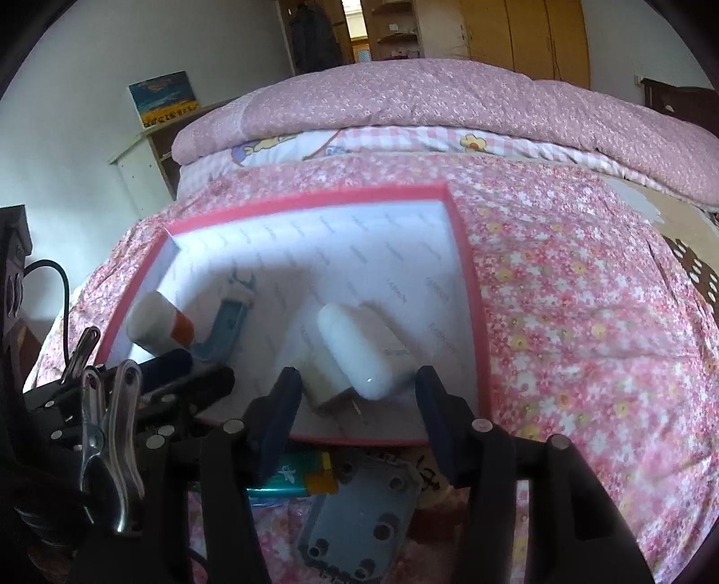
Depth estimate for the spot at pixel (484, 428), please.
(A) 7 cm (B) 5 cm
(A)
Work out whether the spot at pixel (472, 195) or the spot at pixel (144, 246) is the more distant one.
(A) the spot at pixel (144, 246) (B) the spot at pixel (472, 195)
(A)
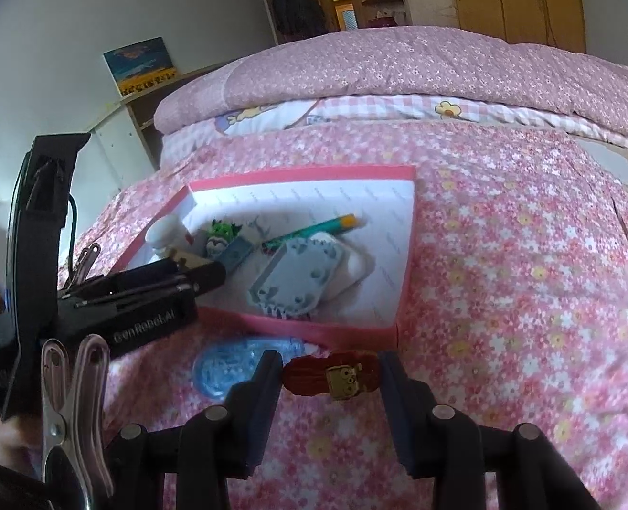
Depth estimate for the spot at pixel (192, 129), please.
(A) 35 cm (B) 18 cm (C) 9 cm (D) 68 cm
(D)
Work out whether the spot at pixel (117, 176) or the spot at pixel (490, 488) is the more distant one.
(A) the spot at pixel (117, 176) (B) the spot at pixel (490, 488)
(A)
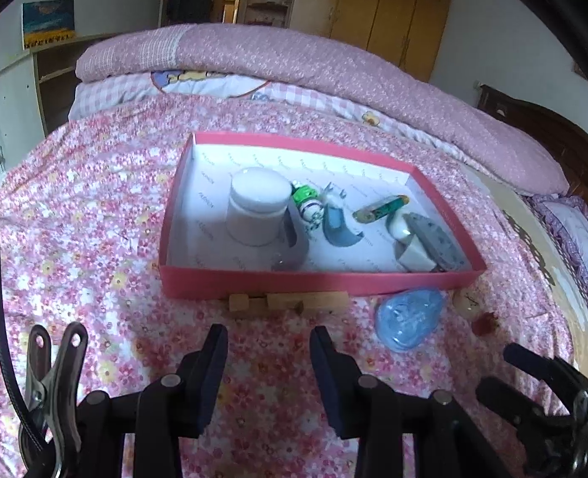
Depth estimate for the spot at pixel (361, 207), please.
(A) 46 cm (B) 26 cm
(B)
Work out whether the spot at pixel (414, 140) or the spot at pixel (137, 98) is the more distant one.
(A) the spot at pixel (414, 140) (B) the spot at pixel (137, 98)
(A)
